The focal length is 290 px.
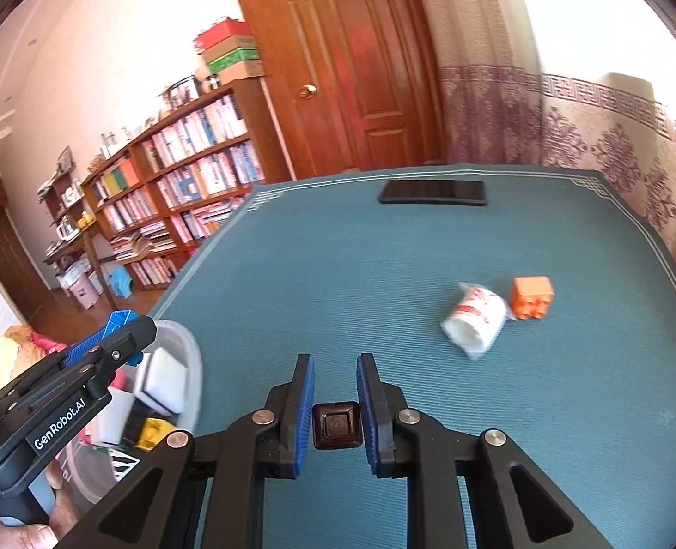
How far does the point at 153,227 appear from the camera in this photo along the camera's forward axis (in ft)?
5.089

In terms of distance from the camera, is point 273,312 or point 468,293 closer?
point 468,293

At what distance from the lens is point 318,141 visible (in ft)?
4.135

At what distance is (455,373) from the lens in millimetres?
194

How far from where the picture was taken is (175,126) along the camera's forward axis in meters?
1.148

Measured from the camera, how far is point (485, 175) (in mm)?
431

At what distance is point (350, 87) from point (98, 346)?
131.3cm

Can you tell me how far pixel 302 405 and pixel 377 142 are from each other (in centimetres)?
132.4

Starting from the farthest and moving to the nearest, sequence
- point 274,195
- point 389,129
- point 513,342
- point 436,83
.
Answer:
point 389,129
point 436,83
point 274,195
point 513,342

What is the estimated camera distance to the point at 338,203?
0.463 meters

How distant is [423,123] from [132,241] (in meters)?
1.952

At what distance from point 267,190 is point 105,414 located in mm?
547

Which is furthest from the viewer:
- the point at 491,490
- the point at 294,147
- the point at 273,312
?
the point at 294,147

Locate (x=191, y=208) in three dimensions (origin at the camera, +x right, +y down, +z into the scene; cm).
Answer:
(-81.8, -38.3, 141.2)

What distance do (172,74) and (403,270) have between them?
1.601 m

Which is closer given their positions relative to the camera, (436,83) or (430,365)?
(430,365)

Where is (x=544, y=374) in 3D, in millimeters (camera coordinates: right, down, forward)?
(160, 74, 166)

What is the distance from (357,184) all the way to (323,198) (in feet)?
0.230

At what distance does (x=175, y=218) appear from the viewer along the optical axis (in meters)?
1.504

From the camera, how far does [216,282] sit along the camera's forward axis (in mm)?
376

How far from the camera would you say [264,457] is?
6.1 cm

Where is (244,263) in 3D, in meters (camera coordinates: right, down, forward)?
(-0.134, -0.016, 0.392)

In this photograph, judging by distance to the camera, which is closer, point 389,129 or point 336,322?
point 336,322
